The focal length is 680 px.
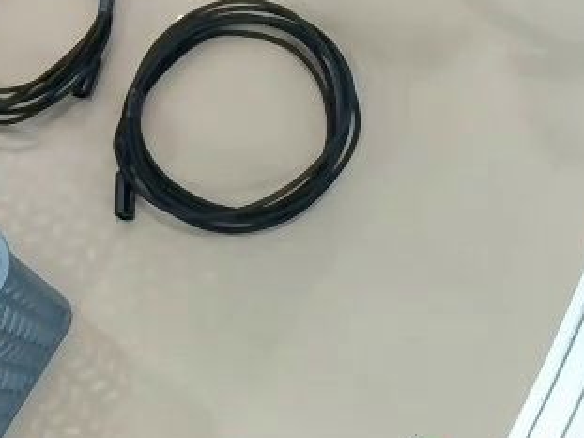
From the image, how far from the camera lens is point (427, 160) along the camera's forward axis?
45.8cm

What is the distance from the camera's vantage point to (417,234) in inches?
17.40

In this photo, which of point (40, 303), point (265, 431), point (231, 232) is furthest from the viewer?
point (231, 232)

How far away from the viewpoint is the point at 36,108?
45.6 cm

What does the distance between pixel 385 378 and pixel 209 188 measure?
171mm

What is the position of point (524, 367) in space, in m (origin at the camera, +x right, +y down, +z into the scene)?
(0.152, 0.093, 0.414)

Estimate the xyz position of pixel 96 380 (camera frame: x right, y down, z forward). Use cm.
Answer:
(-12.5, 10.3, 41.4)

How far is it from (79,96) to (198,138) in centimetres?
9.5

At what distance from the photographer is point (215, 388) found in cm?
41.2

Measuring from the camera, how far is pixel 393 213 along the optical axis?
446mm

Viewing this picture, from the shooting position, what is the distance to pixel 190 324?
42.5cm

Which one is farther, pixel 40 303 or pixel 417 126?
pixel 417 126

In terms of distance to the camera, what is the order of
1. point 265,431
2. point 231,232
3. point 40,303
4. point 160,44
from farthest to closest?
1. point 160,44
2. point 231,232
3. point 265,431
4. point 40,303

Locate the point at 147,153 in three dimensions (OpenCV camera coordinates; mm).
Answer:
(-97, -45, 449)

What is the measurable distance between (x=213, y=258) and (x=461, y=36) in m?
0.25

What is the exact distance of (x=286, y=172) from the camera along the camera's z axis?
0.46m

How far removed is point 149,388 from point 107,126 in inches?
7.39

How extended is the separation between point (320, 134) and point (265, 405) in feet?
0.61

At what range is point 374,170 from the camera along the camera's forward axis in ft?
1.50

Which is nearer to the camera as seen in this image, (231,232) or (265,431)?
(265,431)

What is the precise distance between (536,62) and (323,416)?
30.1 cm

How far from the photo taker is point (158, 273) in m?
0.44

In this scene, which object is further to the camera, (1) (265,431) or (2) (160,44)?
(2) (160,44)
